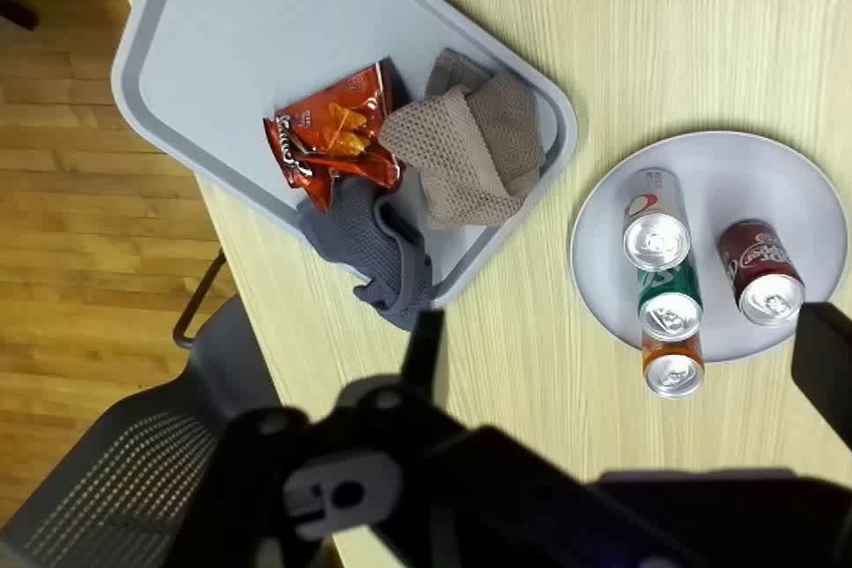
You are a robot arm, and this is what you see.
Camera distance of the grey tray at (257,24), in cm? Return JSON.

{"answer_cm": 60.9}

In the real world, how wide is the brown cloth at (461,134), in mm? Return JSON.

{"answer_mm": 128}

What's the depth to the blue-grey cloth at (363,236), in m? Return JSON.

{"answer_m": 0.615}

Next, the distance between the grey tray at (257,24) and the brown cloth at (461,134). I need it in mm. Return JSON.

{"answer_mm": 244}

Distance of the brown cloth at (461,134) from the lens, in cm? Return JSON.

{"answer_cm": 53.0}

